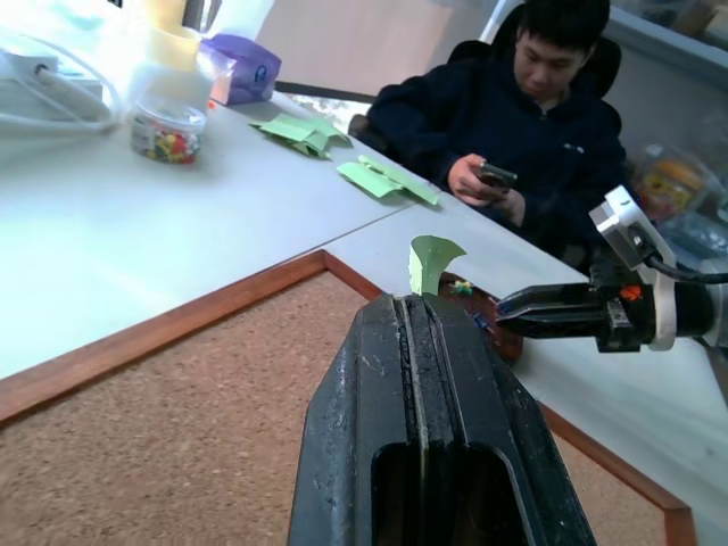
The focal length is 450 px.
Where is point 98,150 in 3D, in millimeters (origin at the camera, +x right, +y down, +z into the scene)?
(-214, -101, 357)

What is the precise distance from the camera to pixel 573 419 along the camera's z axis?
310 millimetres

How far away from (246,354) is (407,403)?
0.622 feet

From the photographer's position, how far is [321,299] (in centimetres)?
31.0

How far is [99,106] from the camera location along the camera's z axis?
38.8 centimetres

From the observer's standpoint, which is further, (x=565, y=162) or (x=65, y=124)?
(x=565, y=162)

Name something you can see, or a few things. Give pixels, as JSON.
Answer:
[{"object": "person", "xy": [518, 124]}, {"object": "phone", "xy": [496, 176]}]

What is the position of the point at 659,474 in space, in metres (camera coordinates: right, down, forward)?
(0.201, 0.136, 0.300)

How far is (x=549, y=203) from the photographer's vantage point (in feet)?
2.79

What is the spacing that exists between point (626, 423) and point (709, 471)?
0.07 metres

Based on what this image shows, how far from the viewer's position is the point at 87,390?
18.6 cm

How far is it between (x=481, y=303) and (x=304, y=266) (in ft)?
0.49

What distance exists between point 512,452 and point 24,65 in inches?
17.18

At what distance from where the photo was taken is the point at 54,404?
17.6 cm

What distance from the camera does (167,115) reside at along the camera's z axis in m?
0.37

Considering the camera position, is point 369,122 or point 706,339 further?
point 369,122

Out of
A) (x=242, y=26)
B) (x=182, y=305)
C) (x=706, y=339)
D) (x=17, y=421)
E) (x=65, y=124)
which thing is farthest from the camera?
(x=242, y=26)

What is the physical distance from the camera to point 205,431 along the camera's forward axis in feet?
0.63
